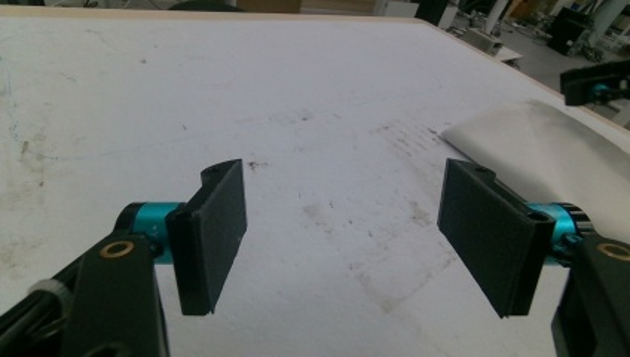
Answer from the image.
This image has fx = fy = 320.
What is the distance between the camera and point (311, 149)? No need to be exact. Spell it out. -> ten inches
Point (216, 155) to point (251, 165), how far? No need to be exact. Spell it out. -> one inch
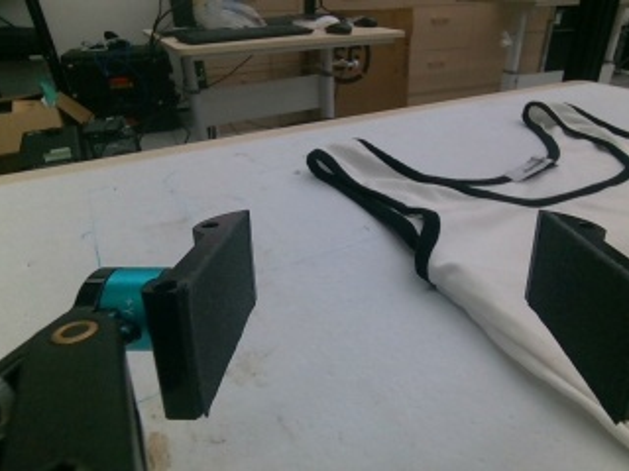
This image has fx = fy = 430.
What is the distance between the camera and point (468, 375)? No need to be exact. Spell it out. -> six inches
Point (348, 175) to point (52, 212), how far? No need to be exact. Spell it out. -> eight inches
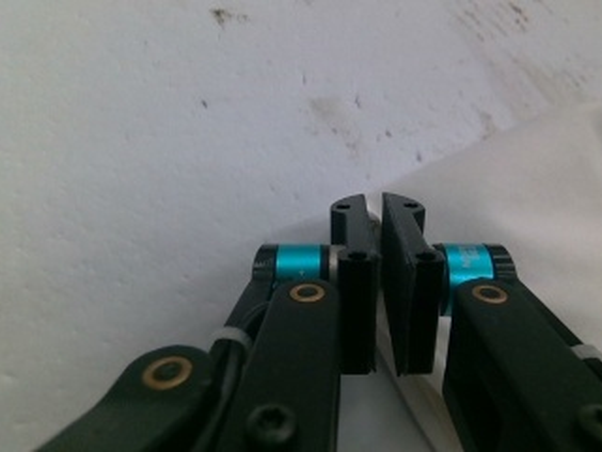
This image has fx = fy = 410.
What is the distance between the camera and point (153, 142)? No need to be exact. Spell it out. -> five inches
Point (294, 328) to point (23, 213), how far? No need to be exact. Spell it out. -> three inches
